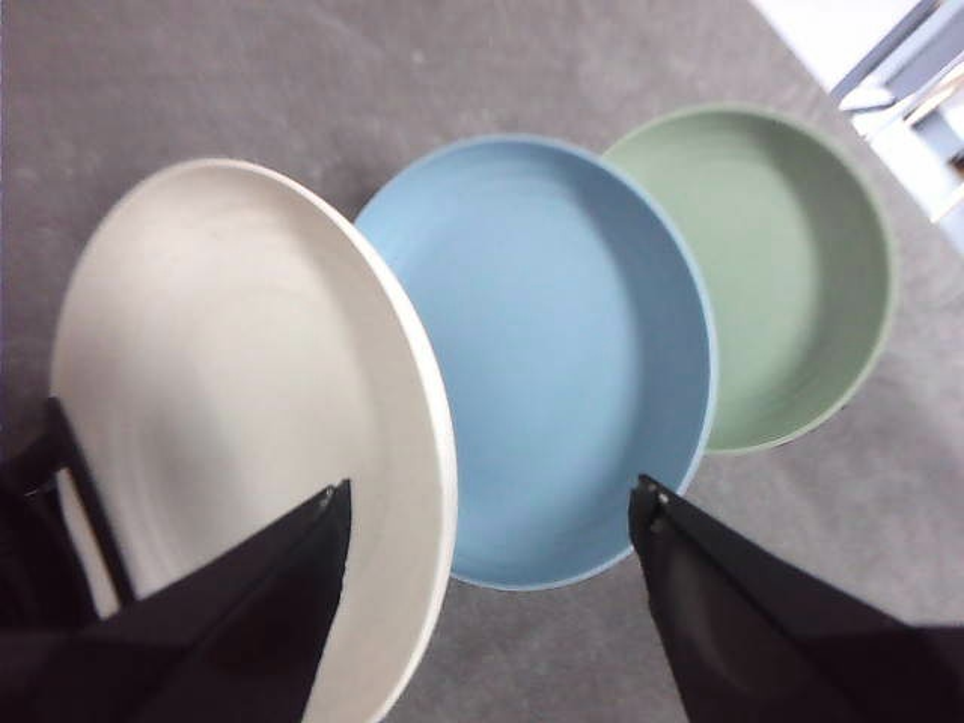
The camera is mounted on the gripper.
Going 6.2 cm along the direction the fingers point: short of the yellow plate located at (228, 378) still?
Yes.
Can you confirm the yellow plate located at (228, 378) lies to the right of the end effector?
No.
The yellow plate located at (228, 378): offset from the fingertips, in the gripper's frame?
Left: 10.1 cm, down: 2.6 cm, forward: 12.8 cm.
